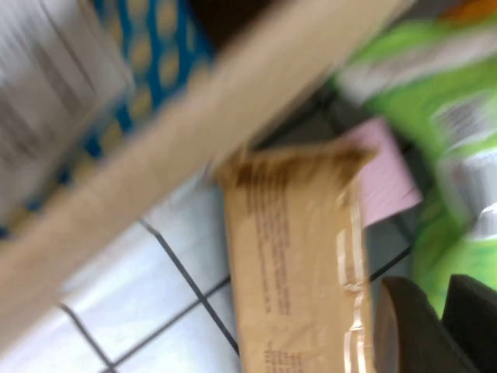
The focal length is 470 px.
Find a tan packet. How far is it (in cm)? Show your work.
Pixel: (300, 291)
Endpoints: (229, 260), (365, 258)
Size in the image = sqrt((365 - 229)^2 + (260 - 258)^2) = 136 px
Physical size ≈ 5.5 cm
Depth = focal length * physical size / size in the image = 470 * 5.5 / 136 = 19.0 cm
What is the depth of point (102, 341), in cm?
21.1
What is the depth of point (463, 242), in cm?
17.7
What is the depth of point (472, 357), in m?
0.10
